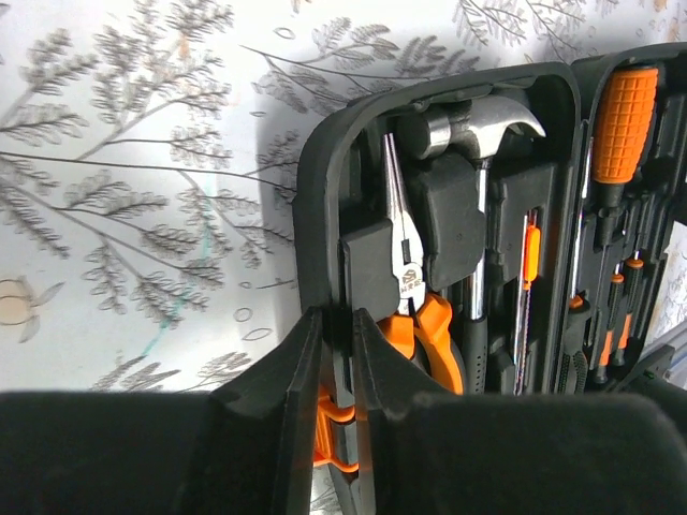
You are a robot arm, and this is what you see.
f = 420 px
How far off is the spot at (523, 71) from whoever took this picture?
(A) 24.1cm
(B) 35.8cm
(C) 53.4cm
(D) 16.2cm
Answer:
D
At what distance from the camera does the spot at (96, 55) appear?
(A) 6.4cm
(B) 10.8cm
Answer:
B
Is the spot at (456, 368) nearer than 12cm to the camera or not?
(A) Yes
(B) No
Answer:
B
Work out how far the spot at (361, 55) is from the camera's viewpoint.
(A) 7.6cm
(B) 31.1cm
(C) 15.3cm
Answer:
C
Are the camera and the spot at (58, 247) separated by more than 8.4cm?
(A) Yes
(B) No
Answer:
A
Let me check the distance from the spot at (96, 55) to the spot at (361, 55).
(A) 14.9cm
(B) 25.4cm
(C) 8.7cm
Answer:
C
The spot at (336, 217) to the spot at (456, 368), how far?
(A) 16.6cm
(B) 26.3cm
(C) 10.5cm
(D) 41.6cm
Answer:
C
